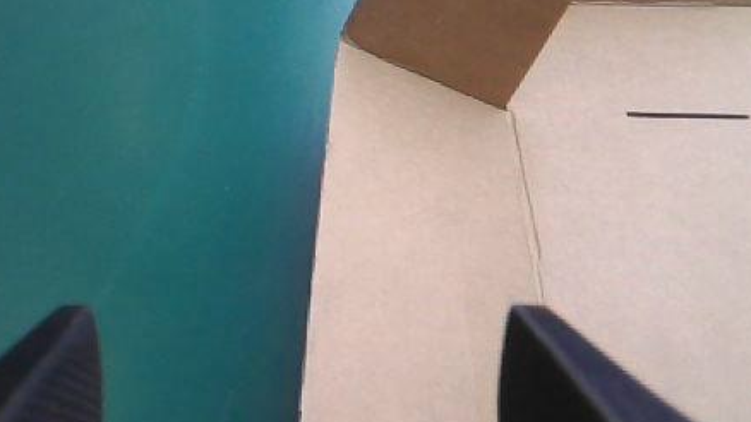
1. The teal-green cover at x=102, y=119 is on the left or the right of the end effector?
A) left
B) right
A) left
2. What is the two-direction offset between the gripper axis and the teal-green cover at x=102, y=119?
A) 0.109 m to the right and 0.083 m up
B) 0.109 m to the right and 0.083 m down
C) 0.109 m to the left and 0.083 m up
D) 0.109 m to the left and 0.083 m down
D) 0.109 m to the left and 0.083 m down
